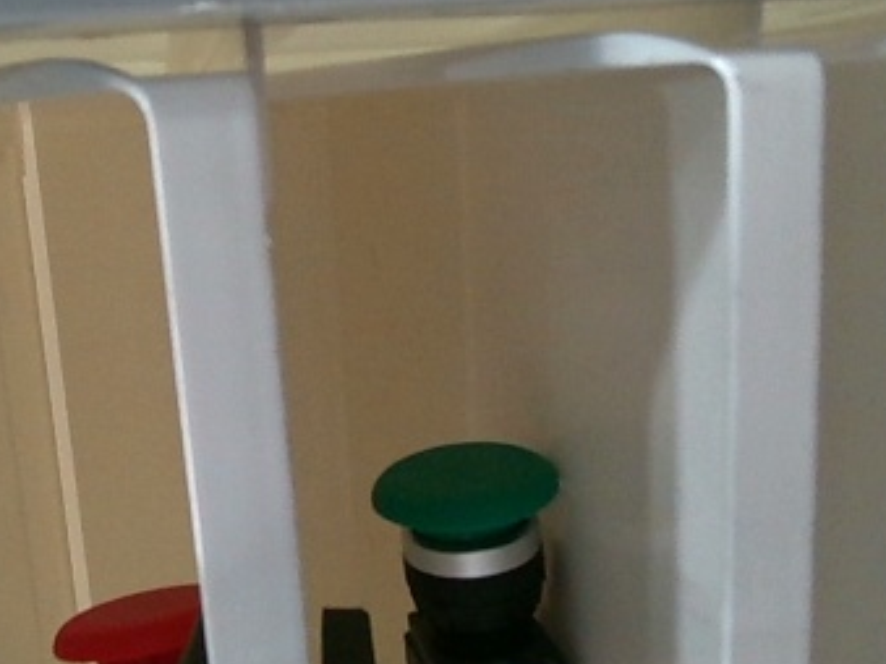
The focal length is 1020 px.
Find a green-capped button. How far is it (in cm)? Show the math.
Location: (466, 513)
Edge pixels: (372, 496), (555, 496)
Span in pixels = 555 - 372 = 183 px
Actual span ~ 3.7 cm
Depth = focal length * actual span / span in pixels = 1020 * 3.7 / 183 = 20.6 cm
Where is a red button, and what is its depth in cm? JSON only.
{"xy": [126, 626], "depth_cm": 18.9}
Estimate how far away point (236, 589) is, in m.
0.12
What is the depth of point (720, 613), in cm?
13.6
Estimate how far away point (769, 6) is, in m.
0.12
